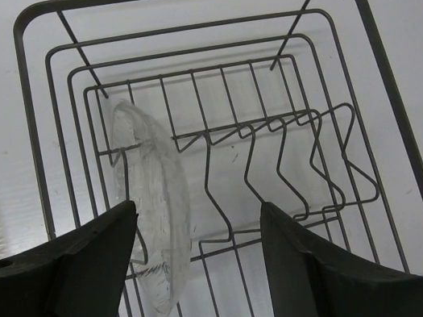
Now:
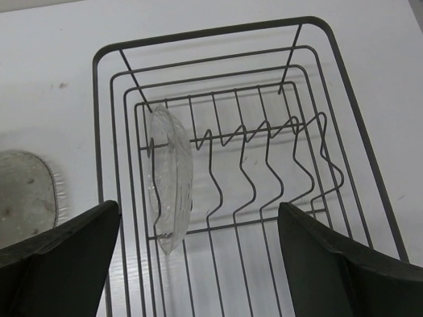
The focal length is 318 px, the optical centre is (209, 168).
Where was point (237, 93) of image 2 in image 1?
[223, 70]
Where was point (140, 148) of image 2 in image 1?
[99, 153]
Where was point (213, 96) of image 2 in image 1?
[193, 74]
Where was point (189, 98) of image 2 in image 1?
[161, 79]
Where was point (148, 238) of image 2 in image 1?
hidden
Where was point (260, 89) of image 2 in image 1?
[252, 65]
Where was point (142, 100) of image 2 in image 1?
[94, 83]
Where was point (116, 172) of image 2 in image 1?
[68, 187]
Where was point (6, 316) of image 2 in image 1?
on the gripper
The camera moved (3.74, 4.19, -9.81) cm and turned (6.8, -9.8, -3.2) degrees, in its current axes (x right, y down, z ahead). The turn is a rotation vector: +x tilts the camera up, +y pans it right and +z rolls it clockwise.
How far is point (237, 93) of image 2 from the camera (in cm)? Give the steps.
In image 1: (223, 70)
Lens distortion: small
Without the rotation = (223, 70) rotated by (-6.8, 9.8, 3.2) degrees = (282, 111)
Shift in x = 282 − 237 = 45 px
Pixels from centre = 282 − 209 = 73 px
Depth = (focal length × move right − pixels from centre × move ahead) / shift = (318 × 3.74 − 73 × (-9.81)) / 45 = (1189.32 − (-716.13)) / 45 = 1905.45 / 45 = 42.3 cm
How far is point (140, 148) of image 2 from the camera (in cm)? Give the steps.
In image 1: (99, 153)
Lens distortion: small
Without the rotation = (99, 153) rotated by (-6.8, 9.8, 3.2) degrees = (157, 186)
Shift in y = 186 − 148 = 38 px
Pixels from centre = 186 − 168 = 18 px
Depth = (focal length × move down − pixels from centre × move ahead) / shift = (318 × 4.19 − 18 × (-9.81)) / 38 = (1332.42 − (-176.58)) / 38 = 1509 / 38 = 39.7 cm
